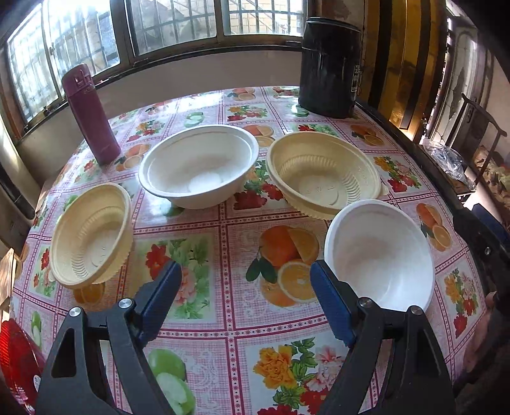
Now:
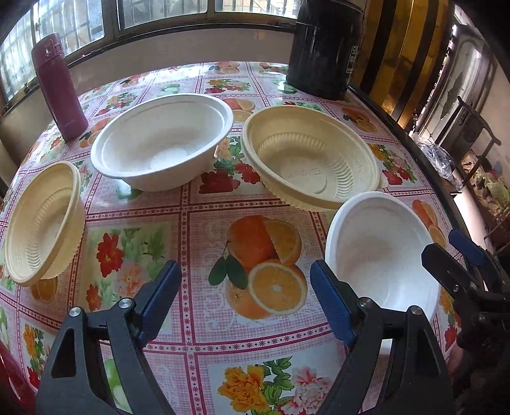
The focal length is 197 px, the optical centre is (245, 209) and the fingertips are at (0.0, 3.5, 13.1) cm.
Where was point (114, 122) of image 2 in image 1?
[154, 149]
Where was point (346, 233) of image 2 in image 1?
[344, 236]
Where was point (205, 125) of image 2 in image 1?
[234, 153]
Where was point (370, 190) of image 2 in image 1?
[367, 198]
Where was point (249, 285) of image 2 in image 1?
[278, 280]
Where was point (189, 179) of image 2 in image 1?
[225, 199]
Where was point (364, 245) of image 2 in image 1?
[364, 246]
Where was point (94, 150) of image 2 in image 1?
[142, 174]
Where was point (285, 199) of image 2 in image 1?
[304, 211]
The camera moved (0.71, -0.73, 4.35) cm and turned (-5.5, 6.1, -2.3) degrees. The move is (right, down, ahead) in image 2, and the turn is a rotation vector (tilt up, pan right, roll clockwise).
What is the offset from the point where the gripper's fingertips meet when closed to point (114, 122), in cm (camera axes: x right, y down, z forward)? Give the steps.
In image 1: (154, 149)
Lens distortion: too large to triangulate
Depth by eye ~ 17.6 cm
Right of the camera ~ -15.3 cm
Down from the camera ~ -10.2 cm
Offset = (right, down, depth) - fingertips = (-15.3, -10.2, 17.6) - (0.0, 3.5, 13.1) = (-15.3, -13.7, 4.5) cm
Between the fingers? no
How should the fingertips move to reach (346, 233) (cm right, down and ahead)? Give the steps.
In image 1: (344, 236)
Lens distortion: too large to triangulate
Depth by eye ~ 13.9 cm
Right of the camera ~ 7.9 cm
Down from the camera ~ 1.9 cm
Offset = (right, down, depth) - fingertips = (7.9, 1.9, 13.9) - (0.0, 3.5, 13.1) = (7.9, -1.6, 0.8) cm
Between the fingers? no
